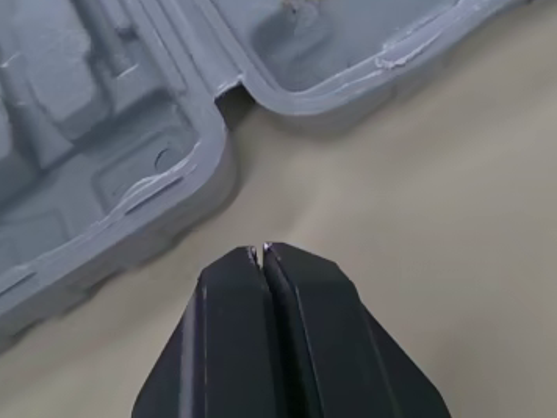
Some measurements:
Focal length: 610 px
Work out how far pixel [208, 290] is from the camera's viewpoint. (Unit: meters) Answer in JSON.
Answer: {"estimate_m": 0.078}
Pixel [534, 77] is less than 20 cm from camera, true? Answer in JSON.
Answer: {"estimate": true}
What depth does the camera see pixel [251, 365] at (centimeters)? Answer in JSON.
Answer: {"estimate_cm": 6.6}
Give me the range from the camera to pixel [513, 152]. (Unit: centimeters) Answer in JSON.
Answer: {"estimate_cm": 14.7}
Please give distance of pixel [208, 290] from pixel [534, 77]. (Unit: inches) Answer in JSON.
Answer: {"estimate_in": 4.3}
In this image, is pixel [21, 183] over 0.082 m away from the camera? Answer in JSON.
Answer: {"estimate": true}
